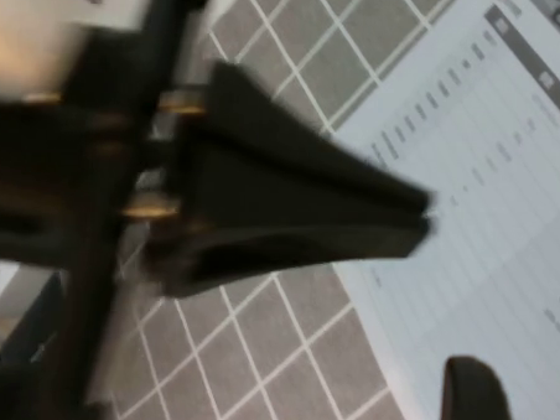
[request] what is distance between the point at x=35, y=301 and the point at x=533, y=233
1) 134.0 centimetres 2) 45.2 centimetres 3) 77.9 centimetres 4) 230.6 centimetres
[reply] 2) 45.2 centimetres
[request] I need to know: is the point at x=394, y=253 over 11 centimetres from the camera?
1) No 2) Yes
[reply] 2) Yes
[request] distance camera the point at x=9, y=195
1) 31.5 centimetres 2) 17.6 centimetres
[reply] 2) 17.6 centimetres
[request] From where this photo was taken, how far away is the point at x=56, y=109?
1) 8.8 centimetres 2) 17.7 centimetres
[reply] 2) 17.7 centimetres
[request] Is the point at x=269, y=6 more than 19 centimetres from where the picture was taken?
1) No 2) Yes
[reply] 2) Yes
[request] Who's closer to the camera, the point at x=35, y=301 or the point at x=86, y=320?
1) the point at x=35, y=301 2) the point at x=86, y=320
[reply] 2) the point at x=86, y=320
